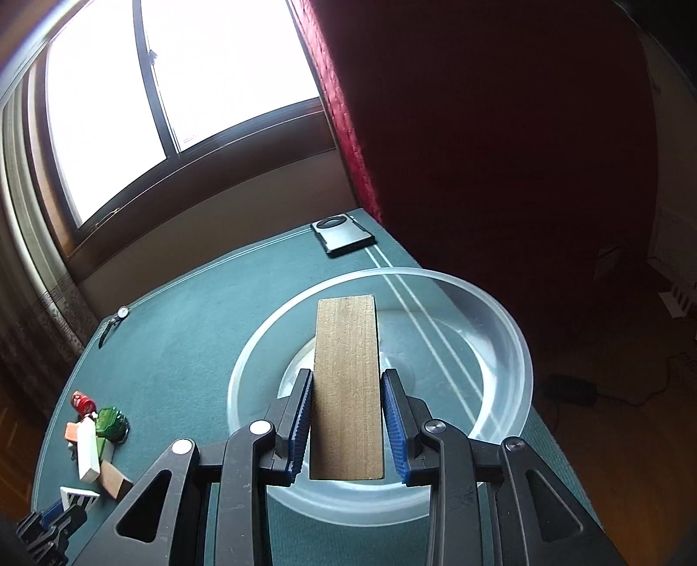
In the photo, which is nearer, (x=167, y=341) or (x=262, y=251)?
(x=167, y=341)

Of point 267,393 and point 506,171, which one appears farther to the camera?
point 506,171

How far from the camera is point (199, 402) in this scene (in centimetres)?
22.7

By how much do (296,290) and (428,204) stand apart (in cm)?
28.9

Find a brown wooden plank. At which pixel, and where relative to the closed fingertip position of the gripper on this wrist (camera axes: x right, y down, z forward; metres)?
(346, 383), offset (-0.003, -0.003, -0.017)

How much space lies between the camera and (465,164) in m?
0.415

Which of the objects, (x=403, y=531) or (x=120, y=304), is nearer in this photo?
(x=403, y=531)

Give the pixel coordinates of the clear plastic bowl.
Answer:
(500, 322)

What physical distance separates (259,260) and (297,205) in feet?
0.901

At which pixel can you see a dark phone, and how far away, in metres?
(342,237), 0.418 metres

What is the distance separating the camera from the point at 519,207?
0.480 meters

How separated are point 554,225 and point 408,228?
0.429 m

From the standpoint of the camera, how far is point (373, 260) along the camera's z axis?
35.7 centimetres

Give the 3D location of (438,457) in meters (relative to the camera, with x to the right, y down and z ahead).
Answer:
(0.026, 0.045, 0.068)

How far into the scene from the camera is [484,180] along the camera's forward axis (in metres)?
0.436

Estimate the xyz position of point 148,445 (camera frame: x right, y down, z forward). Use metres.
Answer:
(-0.209, 0.144, 0.191)

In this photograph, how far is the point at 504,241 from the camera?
51.7 cm

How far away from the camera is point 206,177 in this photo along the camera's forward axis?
22.26 inches

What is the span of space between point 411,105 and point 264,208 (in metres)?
0.444

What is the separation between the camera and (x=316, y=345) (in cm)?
12.6
